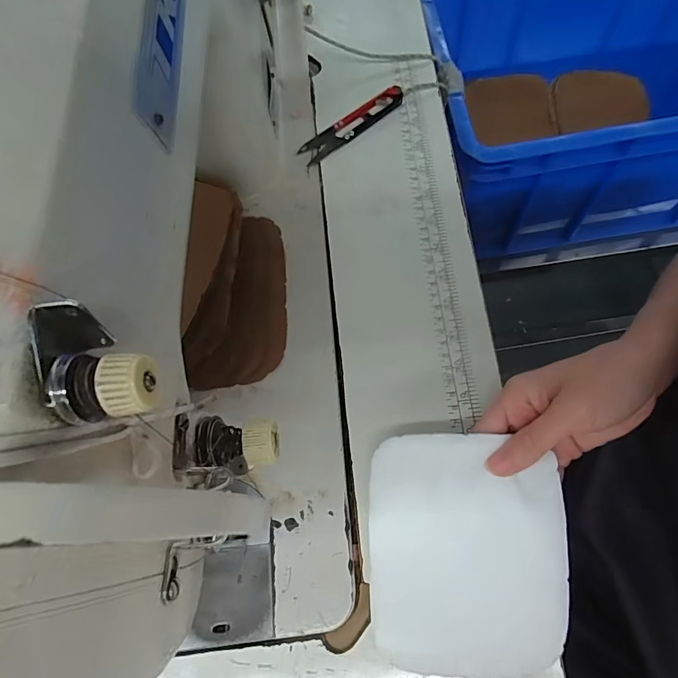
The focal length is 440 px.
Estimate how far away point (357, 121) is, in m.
0.37
